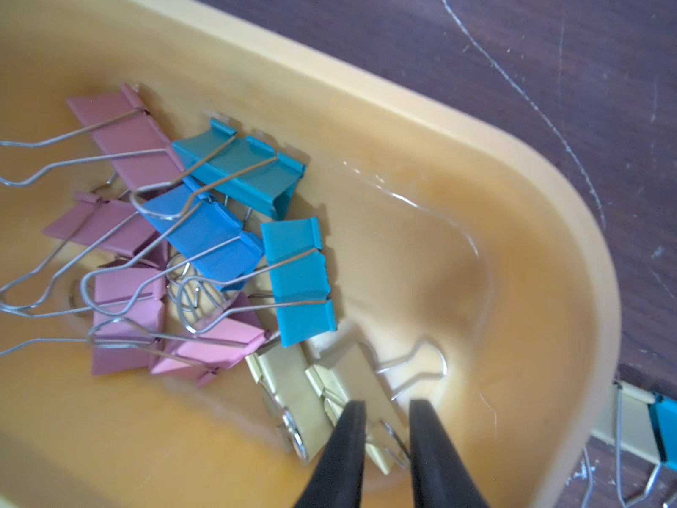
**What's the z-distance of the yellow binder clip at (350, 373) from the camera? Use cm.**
13.5cm

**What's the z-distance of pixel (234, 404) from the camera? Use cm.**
15.8cm

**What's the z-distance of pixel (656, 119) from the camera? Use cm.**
10.7cm

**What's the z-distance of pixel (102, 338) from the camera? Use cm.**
15.9cm

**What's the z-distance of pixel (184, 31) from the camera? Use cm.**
9.2cm

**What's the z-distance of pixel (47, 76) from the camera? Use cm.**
14.6cm

